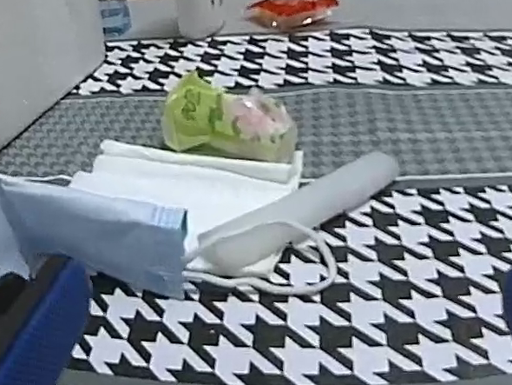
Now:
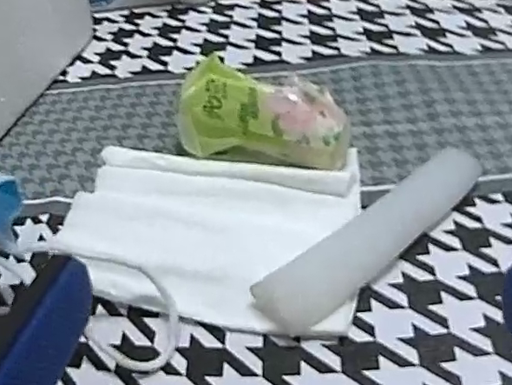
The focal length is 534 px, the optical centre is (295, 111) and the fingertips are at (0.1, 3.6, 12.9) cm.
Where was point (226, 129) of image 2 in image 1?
[198, 129]
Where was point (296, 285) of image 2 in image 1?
[234, 240]
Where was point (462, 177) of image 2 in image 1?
[381, 174]
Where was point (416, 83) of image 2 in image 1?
[364, 106]
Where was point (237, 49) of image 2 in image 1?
[223, 76]
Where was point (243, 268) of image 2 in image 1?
[196, 227]
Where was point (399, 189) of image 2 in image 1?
[326, 178]
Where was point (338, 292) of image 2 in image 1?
[266, 248]
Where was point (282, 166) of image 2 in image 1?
[239, 159]
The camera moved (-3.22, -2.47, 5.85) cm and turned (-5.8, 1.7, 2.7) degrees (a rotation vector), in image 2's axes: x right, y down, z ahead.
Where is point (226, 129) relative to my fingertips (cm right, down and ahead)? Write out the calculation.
In image 1: (198, 129)
Lens distortion: small
With the camera's turn undone = (198, 129) rotated by (5.8, -1.7, -2.7) degrees = (181, 80)
Shift in y = 80 − 129 = -49 px
Pixels from centre = 80 − 111 = -31 px
Depth = (focal length × move down − pixels from centre × move ahead) ÷ shift = (534 × (-2.47) − (-31) × 5.85) ÷ (-49) = (-1318.98 − (-181.35)) ÷ (-49) = -1137.63 ÷ (-49) = 23.2 cm
Right of the camera = (x − centre x) × depth ÷ focal length = (226 − 295) × 23.2 ÷ 534 = -3.0 cm
Down from the camera = (y − centre y) × depth ÷ focal length = (129 − 111) × 23.2 ÷ 534 = 0.8 cm
From the fingertips = (right, down, depth) − fingertips = (-3.0, 0.8, 23.2) − (0.1, 3.6, 12.9) = (-3.1, -2.8, 10.3) cm
Between the fingers? no
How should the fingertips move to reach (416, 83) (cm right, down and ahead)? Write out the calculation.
In image 1: (364, 106)
Lens distortion: small
With the camera's turn undone = (364, 106) rotated by (5.8, -1.7, -2.7) degrees = (347, 49)
Shift in x = 347 − 416 = -69 px
Pixels from centre = 347 − 295 = 52 px
Depth = (focal length × move right − pixels from centre × move ahead) ÷ shift = (534 × (-3.22) − 52 × 5.85) ÷ (-69) = (-1719.48 − 304.2) ÷ (-69) = -2023.68 ÷ (-69) = 29.3 cm
Right of the camera ≈ 6.8 cm
Down from the camera ≈ -1.5 cm
From the fingertips = (right, down, depth) − fingertips = (6.8, -1.5, 29.3) − (0.1, 3.6, 12.9) = (6.7, -5.1, 16.4) cm
Between the fingers? no
